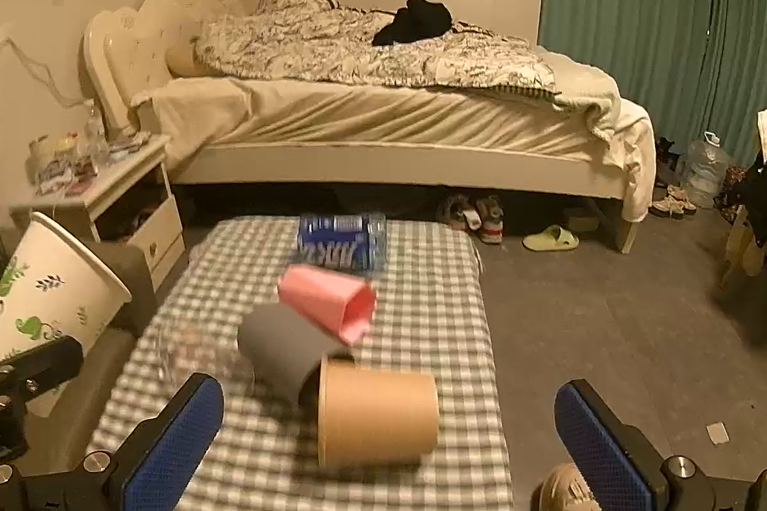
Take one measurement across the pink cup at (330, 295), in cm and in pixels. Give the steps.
Physical size ≈ 11.0 cm
Opposite edges: (288, 268), (369, 321)
Apparent size = sqrt((369 - 288)^2 + (321 - 268)^2) = 97 px
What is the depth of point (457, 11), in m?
2.301
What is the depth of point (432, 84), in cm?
121.9
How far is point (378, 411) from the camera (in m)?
0.276
